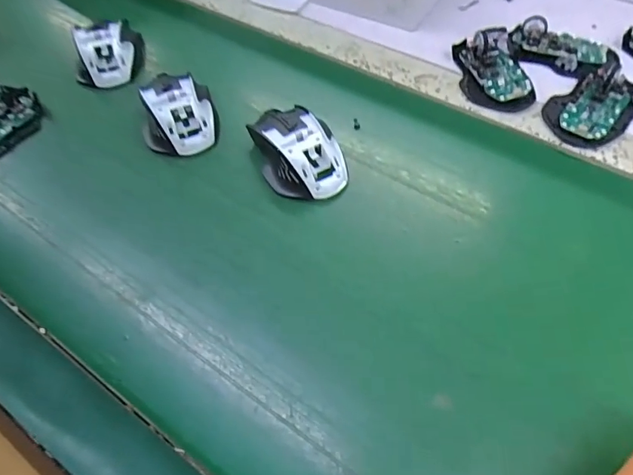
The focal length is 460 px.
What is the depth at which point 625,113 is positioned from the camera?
460mm

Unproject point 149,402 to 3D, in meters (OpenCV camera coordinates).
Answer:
(-0.115, 0.114, 0.319)

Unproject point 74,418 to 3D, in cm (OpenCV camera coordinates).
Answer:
(-15.9, 11.9, 30.2)

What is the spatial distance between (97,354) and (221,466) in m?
0.127

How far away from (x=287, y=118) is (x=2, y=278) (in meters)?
0.278

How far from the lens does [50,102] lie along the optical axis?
0.501 meters

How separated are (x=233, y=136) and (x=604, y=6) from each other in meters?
0.486

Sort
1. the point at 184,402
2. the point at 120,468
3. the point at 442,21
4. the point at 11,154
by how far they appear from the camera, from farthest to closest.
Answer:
the point at 442,21, the point at 11,154, the point at 184,402, the point at 120,468

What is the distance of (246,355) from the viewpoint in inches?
13.18

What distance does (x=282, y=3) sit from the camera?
1.957ft

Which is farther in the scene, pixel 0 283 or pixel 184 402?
pixel 0 283

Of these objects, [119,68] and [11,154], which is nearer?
[11,154]

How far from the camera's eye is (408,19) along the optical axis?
0.562 metres

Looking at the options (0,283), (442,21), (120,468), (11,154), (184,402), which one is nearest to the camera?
(120,468)

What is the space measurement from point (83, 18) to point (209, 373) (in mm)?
532

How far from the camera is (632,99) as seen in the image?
47.1 centimetres

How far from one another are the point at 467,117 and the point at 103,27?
1.358 feet

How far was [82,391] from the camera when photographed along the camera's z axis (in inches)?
12.56

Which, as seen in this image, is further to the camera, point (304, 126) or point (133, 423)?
point (304, 126)

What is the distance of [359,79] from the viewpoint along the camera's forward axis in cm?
50.9

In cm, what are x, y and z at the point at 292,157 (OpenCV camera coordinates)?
(-2.1, -7.0, 40.6)

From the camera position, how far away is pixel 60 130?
48.9 cm

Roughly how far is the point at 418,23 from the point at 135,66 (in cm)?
34.5
